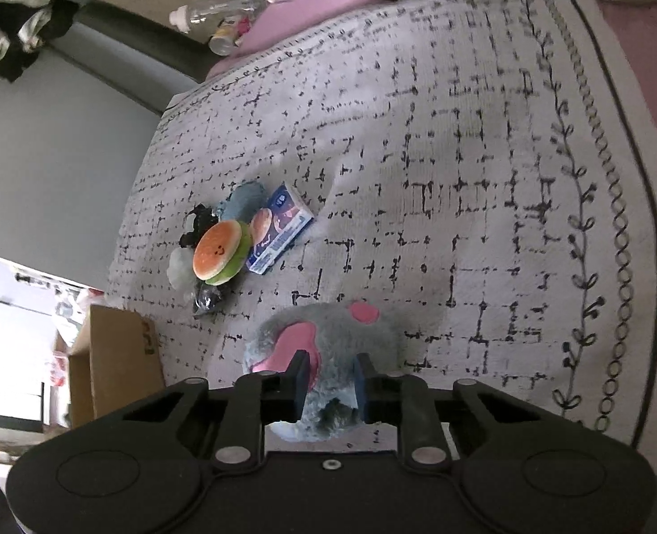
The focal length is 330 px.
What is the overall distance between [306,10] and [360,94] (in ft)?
0.89

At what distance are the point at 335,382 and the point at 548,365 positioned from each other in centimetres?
12.1

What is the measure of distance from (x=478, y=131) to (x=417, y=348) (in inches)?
6.30

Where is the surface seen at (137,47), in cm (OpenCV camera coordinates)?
(-40.1, -46.7, 50.5)

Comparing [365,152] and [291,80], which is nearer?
[365,152]

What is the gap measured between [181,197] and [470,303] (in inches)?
15.57

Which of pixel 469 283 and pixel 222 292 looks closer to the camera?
pixel 469 283

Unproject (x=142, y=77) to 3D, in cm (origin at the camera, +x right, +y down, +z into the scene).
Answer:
(-80.6, -83.1, 111.7)

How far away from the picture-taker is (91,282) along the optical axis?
119.1 centimetres

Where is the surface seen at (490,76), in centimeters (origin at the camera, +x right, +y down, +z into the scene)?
(13.1, -15.6, 21.6)

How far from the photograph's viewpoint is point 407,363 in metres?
0.20

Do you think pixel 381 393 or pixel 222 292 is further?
pixel 222 292

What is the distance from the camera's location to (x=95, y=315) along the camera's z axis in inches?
12.73

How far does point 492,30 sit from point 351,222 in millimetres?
234

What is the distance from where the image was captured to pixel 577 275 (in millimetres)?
155

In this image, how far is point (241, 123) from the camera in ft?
1.27

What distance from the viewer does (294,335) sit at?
0.15m

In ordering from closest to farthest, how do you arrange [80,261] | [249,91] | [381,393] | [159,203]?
[381,393], [249,91], [159,203], [80,261]

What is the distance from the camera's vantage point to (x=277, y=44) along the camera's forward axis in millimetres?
402

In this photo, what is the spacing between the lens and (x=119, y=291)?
0.47 meters

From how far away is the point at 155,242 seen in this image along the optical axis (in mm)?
443

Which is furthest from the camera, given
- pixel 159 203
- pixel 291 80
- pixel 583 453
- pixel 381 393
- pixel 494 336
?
pixel 159 203

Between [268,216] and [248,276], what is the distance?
0.06 metres
